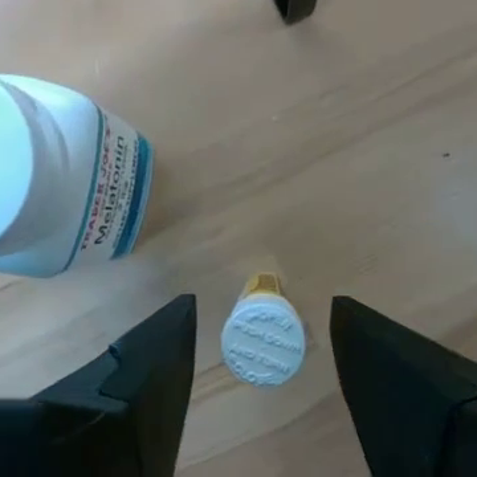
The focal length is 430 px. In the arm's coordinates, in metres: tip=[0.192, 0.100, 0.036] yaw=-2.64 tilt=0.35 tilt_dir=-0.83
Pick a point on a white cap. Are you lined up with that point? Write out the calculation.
White cap: pixel (261, 341)
Where the gripper would land: (271, 317)
Offset right in the image ≈ -0.002 m
Offset up in the image ≈ -0.005 m
Image right, in the arm's axes = (cos(yaw), sin(yaw)) = (cos(-2.64), sin(-2.64)) = (-0.877, -0.481)
Image up, in the arm's axes = (-sin(yaw), cos(yaw)) = (0.481, -0.877)
Move = offset right × image right + offset up × image up = -0.002 × (-0.877, -0.481) + (-0.005) × (0.481, -0.877) = (-0.001, 0.005) m
Target = tip + move = (0.192, 0.100) + (-0.001, 0.005) = (0.191, 0.105) m
Length of the move = √((-0.001)² + 0.005²) = 0.005 m
Lined up (within 0.02 m)? 0.005 < 0.02, so yes
